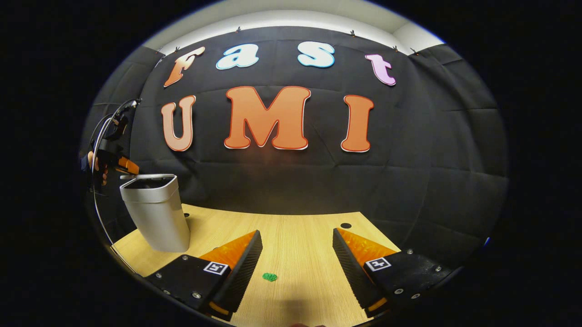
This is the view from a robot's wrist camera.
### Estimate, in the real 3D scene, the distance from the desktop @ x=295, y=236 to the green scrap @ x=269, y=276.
9.6 inches

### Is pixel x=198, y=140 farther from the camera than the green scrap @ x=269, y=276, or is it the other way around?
pixel x=198, y=140

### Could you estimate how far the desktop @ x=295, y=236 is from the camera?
20.9 inches

